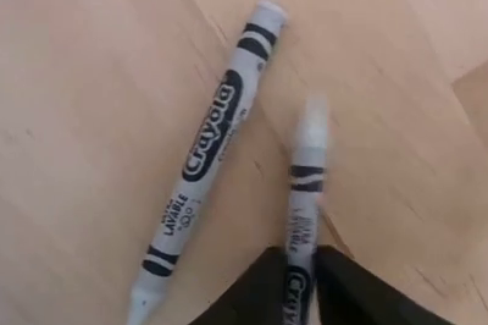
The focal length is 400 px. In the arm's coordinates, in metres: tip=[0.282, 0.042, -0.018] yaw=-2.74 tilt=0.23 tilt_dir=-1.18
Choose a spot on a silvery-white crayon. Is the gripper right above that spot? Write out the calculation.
Silvery-white crayon: at (234, 94)
Spot straight below the gripper: (305, 260)
Offset right in the picture ≈ -0.018 m
Offset up in the picture ≈ 0.044 m
Picture right, in the arm's axes = (cos(yaw), sin(yaw)) = (cos(-2.74), sin(-2.74)) = (-0.920, -0.391)
Picture up, in the arm's axes = (-sin(yaw), cos(yaw)) = (0.391, -0.920)
Move = offset right × picture right + offset up × picture up = -0.018 × (-0.920, -0.391) + 0.044 × (0.391, -0.920) = (0.034, -0.033) m
Goal = tip + move = (0.282, 0.042) + (0.034, -0.033) = (0.316, 0.009) m
Distance to move = √(0.034² + (-0.033)²) = 0.047 m
Lined up (within 0.02 m)? 0.047 ≥ 0.02, so no
